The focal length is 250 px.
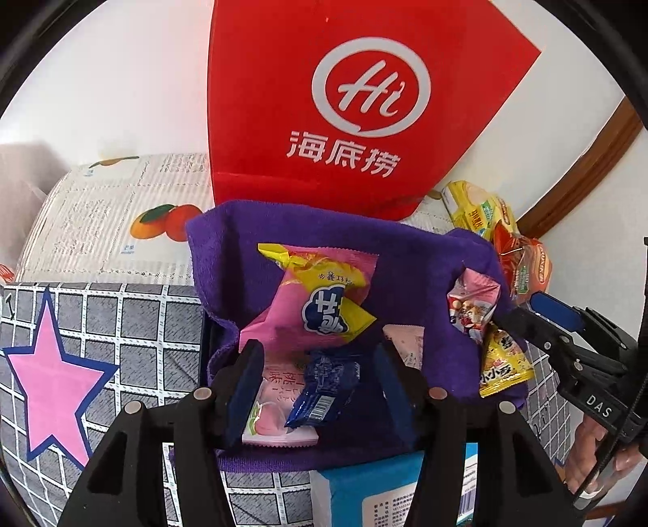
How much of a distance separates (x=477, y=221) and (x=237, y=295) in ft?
1.063

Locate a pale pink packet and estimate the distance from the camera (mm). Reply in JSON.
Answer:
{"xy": [279, 409], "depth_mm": 146}

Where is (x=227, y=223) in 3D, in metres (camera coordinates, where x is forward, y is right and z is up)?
(0.193, -0.076, 0.048)

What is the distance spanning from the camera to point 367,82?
0.123 meters

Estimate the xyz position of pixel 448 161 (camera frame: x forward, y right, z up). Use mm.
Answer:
(192, 123, 113)

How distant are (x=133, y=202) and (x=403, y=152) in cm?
28.2

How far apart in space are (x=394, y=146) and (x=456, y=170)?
0.820ft

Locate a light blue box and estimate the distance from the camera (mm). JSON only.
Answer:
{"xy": [377, 491], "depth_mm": 108}

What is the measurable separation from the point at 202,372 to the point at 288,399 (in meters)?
0.059

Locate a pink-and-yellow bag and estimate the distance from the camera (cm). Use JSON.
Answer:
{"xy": [319, 299], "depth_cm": 14.9}

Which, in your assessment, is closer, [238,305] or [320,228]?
[238,305]

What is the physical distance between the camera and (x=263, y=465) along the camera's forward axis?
0.120m

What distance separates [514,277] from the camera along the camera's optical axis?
26.3 centimetres

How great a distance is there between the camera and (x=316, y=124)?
159 millimetres

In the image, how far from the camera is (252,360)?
9.8cm

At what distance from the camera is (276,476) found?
144mm

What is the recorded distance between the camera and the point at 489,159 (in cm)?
31.8

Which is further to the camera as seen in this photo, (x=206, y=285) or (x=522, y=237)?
(x=522, y=237)

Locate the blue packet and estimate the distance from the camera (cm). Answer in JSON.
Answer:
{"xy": [325, 383], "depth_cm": 15.4}

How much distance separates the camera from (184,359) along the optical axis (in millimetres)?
165

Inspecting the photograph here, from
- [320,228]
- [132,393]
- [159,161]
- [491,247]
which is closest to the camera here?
[132,393]
